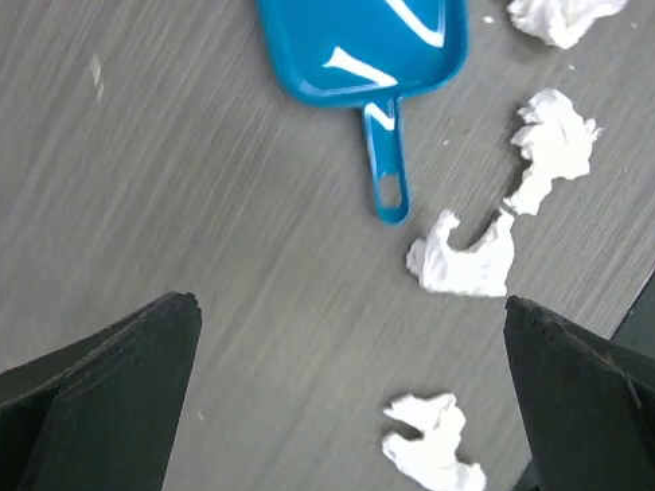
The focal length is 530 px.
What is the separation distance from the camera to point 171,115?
1.058ft

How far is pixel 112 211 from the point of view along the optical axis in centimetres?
33.0

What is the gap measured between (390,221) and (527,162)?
102 millimetres

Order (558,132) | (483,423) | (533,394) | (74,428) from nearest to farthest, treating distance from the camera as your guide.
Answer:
(74,428), (533,394), (558,132), (483,423)

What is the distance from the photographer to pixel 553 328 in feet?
0.361

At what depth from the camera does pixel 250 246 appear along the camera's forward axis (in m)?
0.336

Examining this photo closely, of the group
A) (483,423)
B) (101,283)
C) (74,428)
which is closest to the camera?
(74,428)

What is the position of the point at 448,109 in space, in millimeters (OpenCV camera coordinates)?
(77, -86, 328)

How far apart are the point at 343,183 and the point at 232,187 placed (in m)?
0.069

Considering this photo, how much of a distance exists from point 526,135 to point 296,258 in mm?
161

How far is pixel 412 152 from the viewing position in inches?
13.04

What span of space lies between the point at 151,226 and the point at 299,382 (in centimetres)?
13.7

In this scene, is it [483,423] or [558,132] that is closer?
[558,132]

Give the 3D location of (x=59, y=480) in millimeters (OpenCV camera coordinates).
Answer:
(-40, 35, 82)

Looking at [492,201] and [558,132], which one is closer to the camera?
[558,132]

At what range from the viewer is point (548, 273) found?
0.347 metres

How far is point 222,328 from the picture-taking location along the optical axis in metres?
0.343

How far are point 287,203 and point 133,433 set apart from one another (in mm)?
235

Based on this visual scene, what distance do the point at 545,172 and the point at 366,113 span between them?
118 mm

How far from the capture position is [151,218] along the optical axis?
13.03 inches

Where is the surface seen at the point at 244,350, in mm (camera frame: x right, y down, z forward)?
(-53, 68, 346)

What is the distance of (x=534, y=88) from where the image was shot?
328 mm

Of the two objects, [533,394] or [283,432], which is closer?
[533,394]
